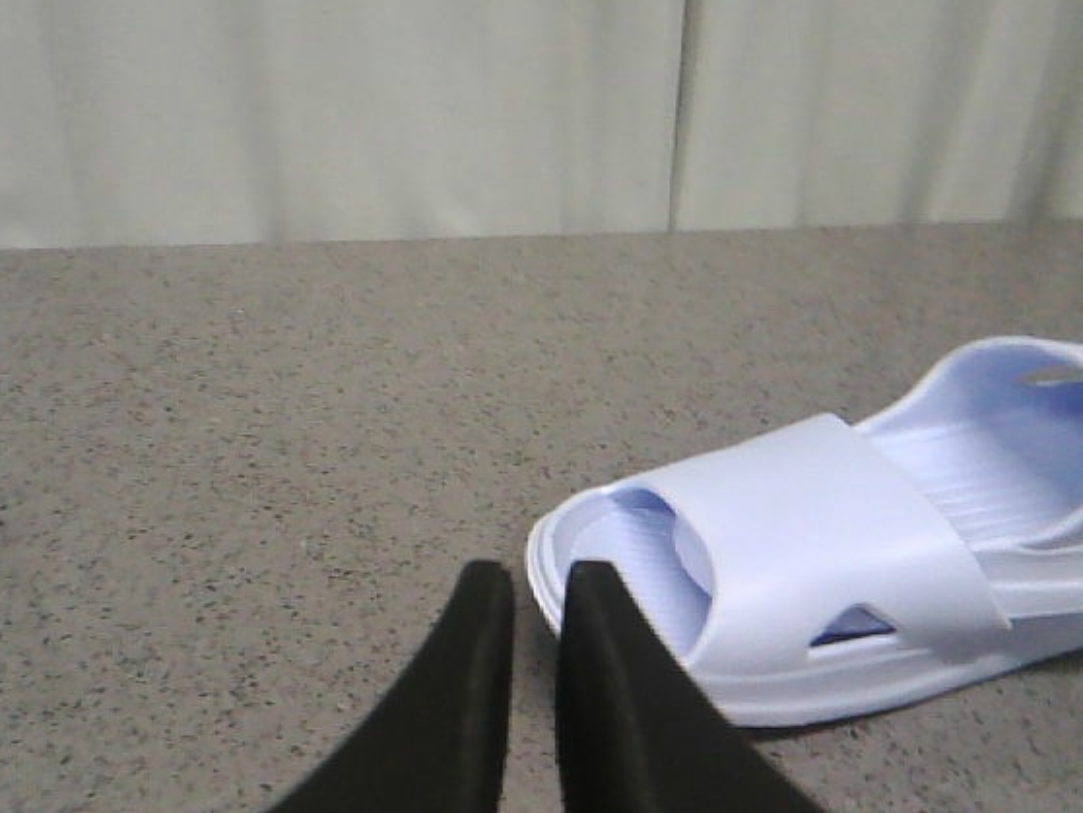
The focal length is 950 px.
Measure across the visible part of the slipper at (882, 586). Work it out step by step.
True size ~ 9.4 cm
Edge pixels: (827, 416), (918, 697)
Size in the image = sqrt((918 - 827)**2 + (697 - 416)**2) = 295 px
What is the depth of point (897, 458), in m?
0.35
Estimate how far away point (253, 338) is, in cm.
47.0
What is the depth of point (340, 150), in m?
0.56
